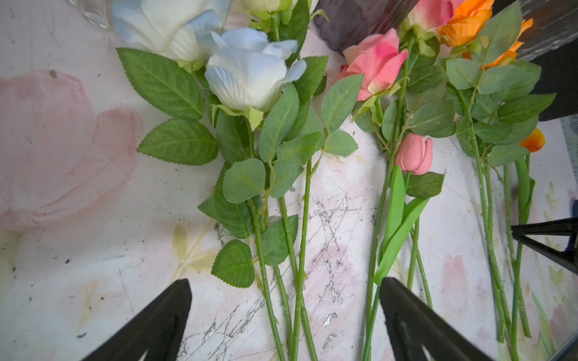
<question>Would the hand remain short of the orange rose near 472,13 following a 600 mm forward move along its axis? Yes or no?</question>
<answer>No</answer>
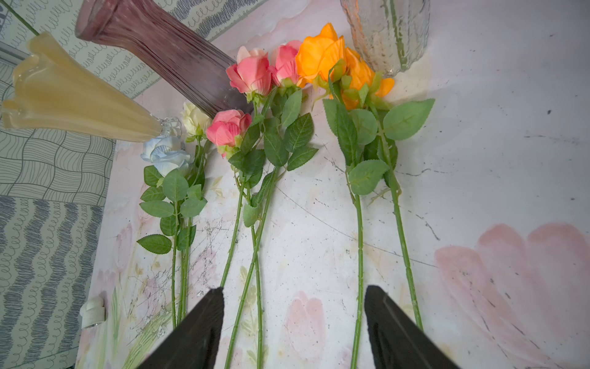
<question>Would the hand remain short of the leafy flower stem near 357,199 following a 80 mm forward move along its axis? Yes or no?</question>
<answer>Yes</answer>
